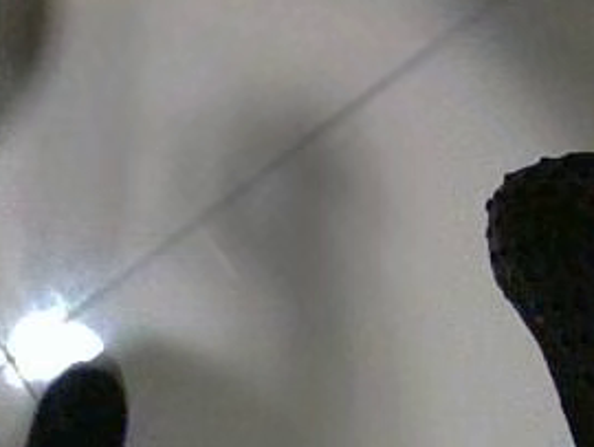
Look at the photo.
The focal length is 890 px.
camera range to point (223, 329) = 25 inches
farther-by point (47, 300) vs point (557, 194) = 21 inches
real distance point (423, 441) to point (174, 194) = 10 inches
